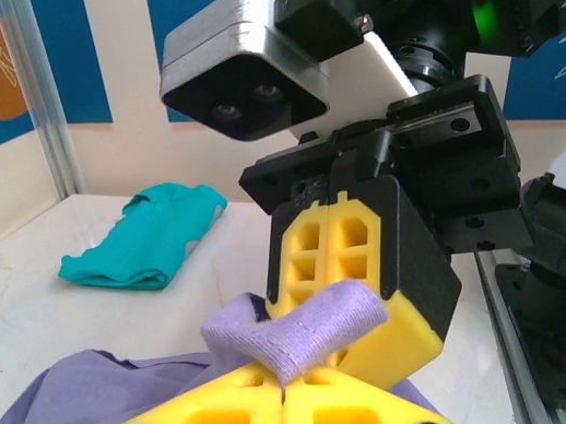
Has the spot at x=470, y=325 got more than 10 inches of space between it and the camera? yep
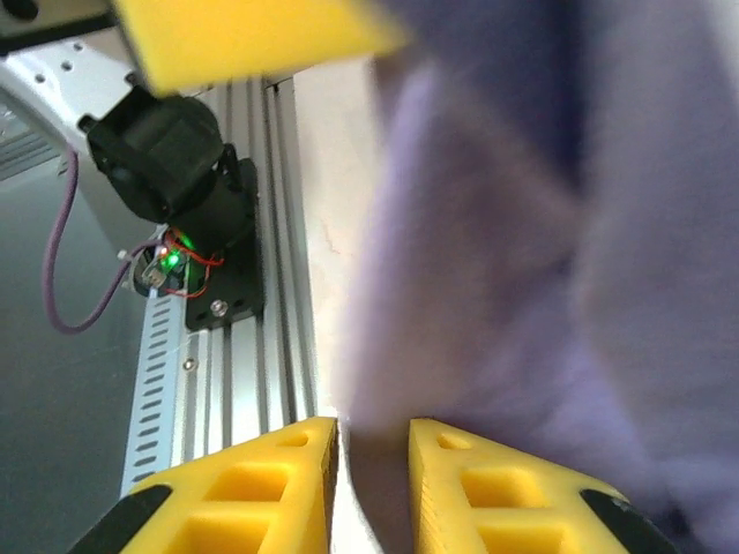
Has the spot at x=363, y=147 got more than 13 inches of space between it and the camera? yep
